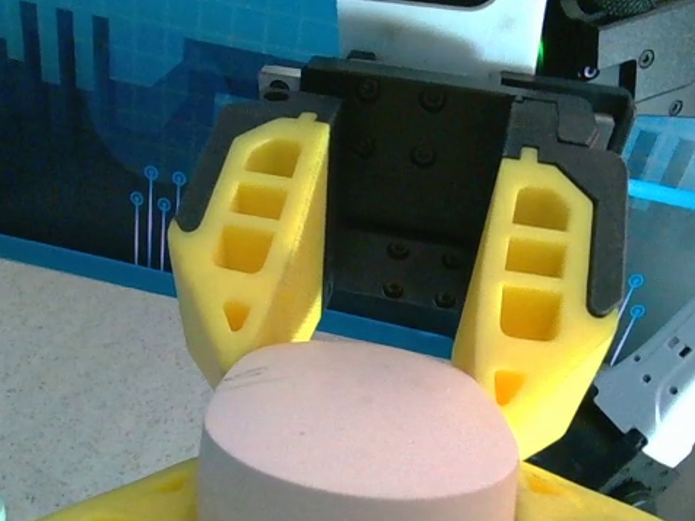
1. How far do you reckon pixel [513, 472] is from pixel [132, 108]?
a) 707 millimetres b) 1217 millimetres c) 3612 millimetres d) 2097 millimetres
a
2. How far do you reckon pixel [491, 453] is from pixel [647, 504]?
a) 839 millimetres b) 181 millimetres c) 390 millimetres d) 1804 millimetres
c
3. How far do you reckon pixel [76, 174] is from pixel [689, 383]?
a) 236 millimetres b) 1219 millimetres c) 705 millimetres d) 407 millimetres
c
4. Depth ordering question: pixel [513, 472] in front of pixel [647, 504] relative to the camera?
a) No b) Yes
b
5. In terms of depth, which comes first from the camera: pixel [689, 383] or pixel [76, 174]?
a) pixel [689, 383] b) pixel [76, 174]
a
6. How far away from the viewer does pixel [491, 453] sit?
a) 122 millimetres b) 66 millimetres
b
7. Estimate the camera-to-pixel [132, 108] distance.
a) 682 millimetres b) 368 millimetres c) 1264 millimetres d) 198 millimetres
a
